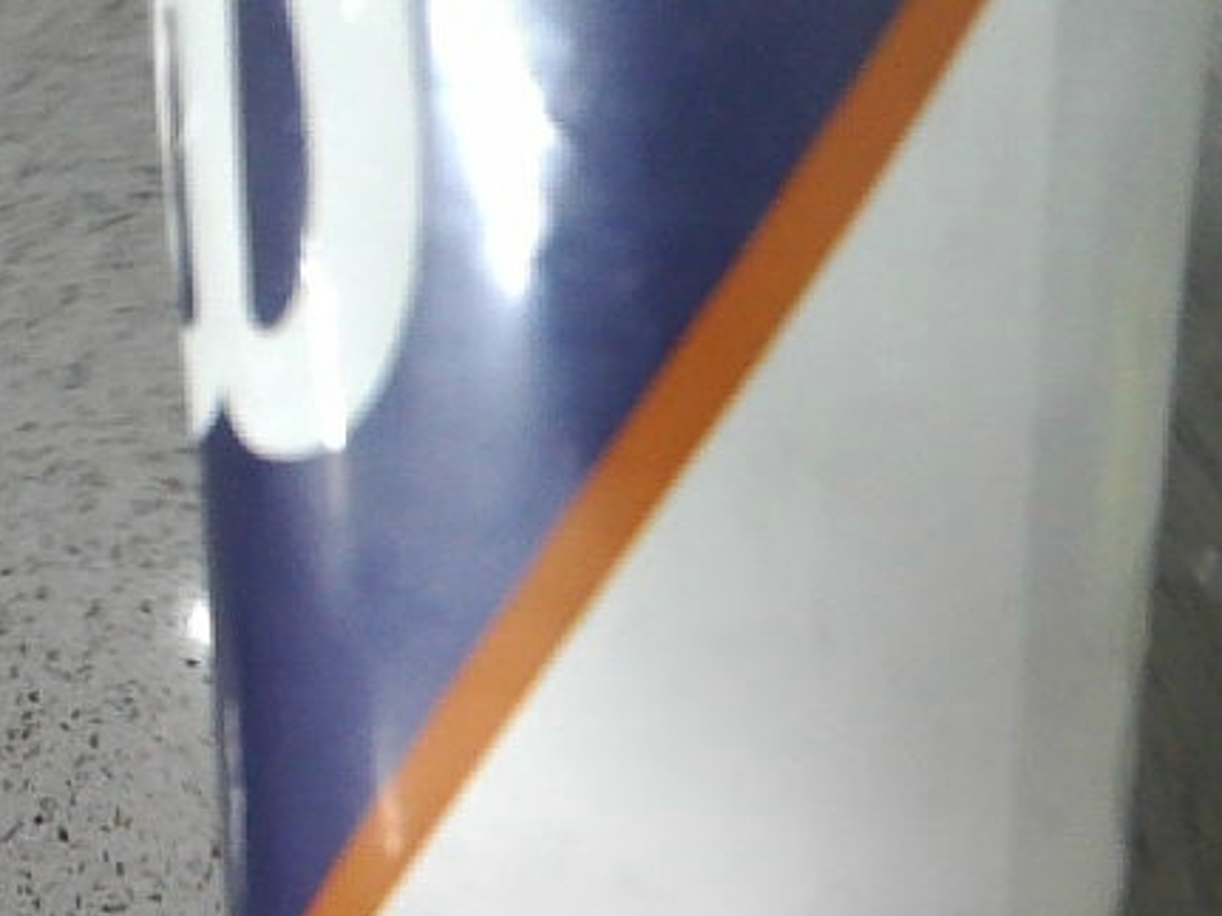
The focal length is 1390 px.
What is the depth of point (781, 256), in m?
0.062
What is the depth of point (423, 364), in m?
0.064
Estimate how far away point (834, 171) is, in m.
0.062
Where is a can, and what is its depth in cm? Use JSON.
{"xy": [676, 367], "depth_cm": 6.3}
